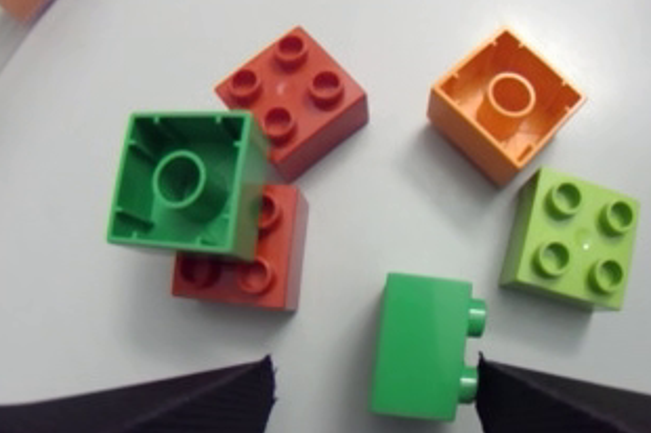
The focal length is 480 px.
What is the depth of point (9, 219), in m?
0.142
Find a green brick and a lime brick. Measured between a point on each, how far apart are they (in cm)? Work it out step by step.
Green brick: pixel (425, 343), depth ≈ 10.2 cm
Lime brick: pixel (574, 238), depth ≈ 11.7 cm
Offset across the image ≈ 4.7 cm
Depth offset = 11.7 − 10.2 = 1.5 cm
Straight-line distance = √(offset across the image² + depth offset²) = √(4.7² + 1.5²) = 4.9 cm
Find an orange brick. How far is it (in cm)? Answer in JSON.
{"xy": [505, 101], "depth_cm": 13.0}
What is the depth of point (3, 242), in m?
0.141
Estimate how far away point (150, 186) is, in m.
0.109
